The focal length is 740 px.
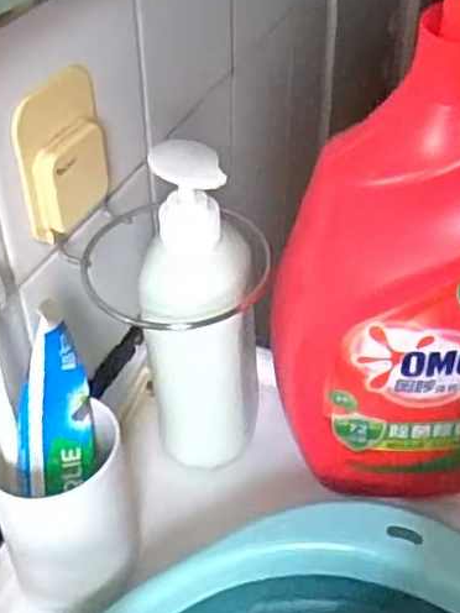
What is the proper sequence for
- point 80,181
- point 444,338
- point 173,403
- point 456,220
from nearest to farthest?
point 456,220, point 444,338, point 80,181, point 173,403

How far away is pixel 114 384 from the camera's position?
1.772 ft

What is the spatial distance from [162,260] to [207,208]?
0.040m

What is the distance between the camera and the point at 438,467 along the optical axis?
1.524 feet

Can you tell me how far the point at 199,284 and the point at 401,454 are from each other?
157 millimetres

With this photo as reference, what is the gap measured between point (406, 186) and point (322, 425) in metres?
0.169

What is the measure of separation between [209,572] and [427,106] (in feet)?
0.879

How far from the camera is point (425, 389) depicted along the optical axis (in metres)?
0.409

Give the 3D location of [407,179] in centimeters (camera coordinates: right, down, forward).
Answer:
(8.2, -5.9, 33.5)

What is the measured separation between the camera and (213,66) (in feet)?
2.082

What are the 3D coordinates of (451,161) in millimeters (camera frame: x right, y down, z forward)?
(100, -66, 327)

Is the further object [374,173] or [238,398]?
[238,398]

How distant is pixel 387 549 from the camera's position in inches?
16.51

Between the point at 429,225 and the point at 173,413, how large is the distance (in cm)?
23.6

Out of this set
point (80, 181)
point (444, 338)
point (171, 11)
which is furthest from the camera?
point (171, 11)

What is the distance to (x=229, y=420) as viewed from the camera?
19.93 inches

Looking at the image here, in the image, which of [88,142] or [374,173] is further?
[88,142]

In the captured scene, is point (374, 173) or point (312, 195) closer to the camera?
point (374, 173)

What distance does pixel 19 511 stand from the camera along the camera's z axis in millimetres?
381

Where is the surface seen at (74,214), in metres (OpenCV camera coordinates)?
(-0.091, -0.054, 0.426)

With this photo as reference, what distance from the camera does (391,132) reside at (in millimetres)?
344

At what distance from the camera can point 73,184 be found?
0.416 metres

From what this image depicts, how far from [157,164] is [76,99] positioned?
2.75 inches
